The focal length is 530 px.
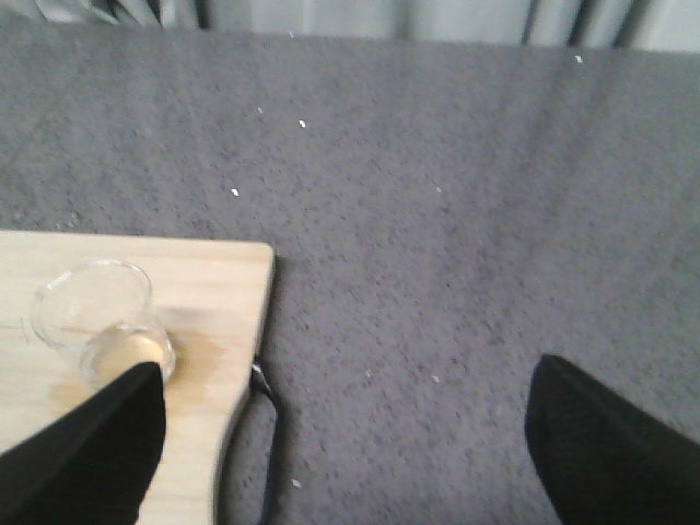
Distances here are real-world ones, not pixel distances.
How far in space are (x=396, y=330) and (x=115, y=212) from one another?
216mm

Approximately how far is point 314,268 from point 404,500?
151 millimetres

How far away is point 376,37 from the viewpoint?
22.60 inches

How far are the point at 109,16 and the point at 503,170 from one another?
0.438 meters

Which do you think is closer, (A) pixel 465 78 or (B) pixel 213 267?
(B) pixel 213 267

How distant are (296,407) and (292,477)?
0.036m

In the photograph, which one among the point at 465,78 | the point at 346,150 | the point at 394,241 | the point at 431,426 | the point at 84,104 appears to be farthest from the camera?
the point at 465,78

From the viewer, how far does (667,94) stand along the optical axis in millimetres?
513

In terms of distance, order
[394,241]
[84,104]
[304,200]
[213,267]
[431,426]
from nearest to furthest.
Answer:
[431,426]
[213,267]
[394,241]
[304,200]
[84,104]

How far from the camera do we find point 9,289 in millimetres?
311

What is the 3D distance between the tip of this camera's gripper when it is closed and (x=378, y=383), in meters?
0.185

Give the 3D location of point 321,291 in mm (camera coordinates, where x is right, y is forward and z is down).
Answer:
(-21, 339, 26)

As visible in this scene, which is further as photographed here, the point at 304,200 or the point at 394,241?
the point at 304,200

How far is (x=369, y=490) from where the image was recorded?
10.20 inches

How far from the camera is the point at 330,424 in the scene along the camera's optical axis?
0.920ft

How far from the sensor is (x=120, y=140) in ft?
1.432

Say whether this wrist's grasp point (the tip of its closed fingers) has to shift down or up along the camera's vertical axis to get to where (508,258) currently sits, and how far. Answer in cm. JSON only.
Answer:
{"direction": "up", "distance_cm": 2.6}

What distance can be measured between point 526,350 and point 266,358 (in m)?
0.151

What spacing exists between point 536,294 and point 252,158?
0.238 meters

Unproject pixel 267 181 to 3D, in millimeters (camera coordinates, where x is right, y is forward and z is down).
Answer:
(-66, 409, -53)

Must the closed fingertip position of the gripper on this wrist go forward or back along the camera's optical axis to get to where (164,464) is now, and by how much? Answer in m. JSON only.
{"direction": "forward", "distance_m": 0.130}

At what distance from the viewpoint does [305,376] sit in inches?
11.75

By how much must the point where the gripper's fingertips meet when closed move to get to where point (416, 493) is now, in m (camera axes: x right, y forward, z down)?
(0.029, 0.142, 0.085)

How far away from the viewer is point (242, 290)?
0.315 meters

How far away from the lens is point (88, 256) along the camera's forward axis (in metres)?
0.328

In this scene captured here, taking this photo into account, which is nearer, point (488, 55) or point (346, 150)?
point (346, 150)

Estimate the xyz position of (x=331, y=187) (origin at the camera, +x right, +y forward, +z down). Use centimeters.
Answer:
(-1.7, 40.7, -4.8)
